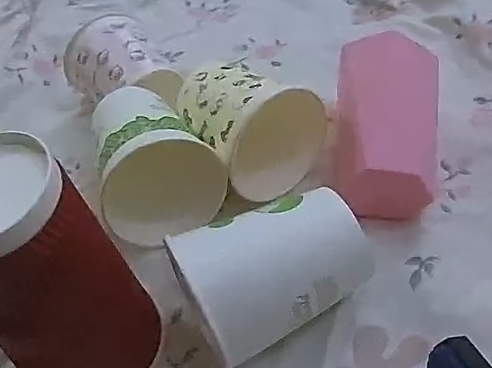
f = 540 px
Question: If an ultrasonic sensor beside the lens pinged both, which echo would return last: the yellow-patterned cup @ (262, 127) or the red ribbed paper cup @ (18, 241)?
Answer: The yellow-patterned cup.

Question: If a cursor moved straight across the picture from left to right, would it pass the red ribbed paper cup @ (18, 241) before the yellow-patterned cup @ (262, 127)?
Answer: Yes.

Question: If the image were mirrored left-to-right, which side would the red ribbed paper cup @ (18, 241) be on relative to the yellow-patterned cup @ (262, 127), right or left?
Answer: Right.

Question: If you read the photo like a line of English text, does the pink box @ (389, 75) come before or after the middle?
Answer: After.

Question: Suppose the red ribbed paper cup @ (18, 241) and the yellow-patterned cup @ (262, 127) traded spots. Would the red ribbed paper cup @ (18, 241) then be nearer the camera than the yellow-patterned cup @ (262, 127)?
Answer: No.

